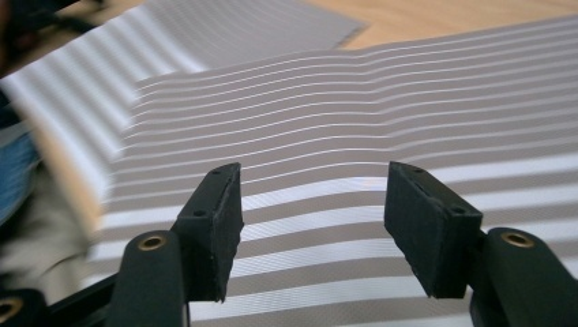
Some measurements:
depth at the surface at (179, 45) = 13.3 inches
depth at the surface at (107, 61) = 13.4 inches
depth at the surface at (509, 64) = 10.2 inches
